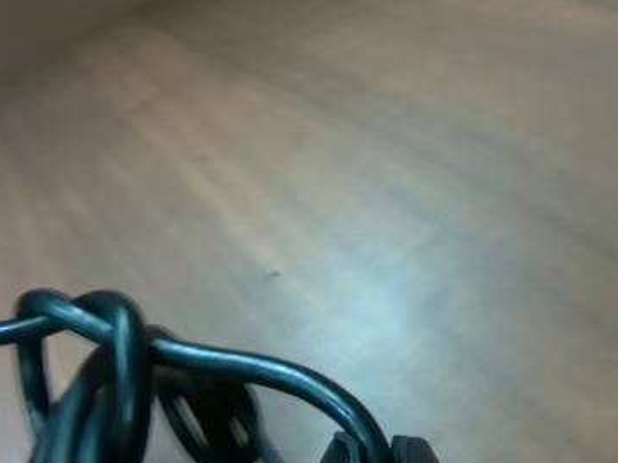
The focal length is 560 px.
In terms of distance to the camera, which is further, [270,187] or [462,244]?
[270,187]

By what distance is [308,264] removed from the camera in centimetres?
36.9

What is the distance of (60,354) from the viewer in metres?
0.381

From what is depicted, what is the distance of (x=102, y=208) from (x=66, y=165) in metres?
0.095

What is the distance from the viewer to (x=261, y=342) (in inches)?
13.30

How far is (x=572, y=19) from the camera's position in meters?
0.474

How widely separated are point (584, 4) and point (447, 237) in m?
0.298

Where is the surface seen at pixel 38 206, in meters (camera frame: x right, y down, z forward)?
(-0.229, -0.020, 0.516)

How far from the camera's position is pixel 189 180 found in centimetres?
47.5

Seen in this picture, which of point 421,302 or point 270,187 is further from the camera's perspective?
point 270,187

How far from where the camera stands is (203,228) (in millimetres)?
428

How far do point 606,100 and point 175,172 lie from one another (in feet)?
1.139

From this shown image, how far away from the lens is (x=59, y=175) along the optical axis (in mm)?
543

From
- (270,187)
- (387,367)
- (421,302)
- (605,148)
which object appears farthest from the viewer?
(270,187)

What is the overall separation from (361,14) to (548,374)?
449 mm

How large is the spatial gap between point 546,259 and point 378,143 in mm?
172

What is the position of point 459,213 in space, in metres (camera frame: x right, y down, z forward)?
(0.099, -0.012, 0.358)

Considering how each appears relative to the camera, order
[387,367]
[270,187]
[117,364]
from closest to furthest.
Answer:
[117,364], [387,367], [270,187]

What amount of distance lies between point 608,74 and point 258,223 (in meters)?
0.292

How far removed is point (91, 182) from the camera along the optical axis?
51.7cm

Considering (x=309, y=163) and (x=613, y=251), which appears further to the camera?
(x=309, y=163)

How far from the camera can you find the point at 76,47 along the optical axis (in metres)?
0.747

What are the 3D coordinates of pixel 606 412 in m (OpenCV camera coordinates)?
(0.141, 0.086, 0.242)
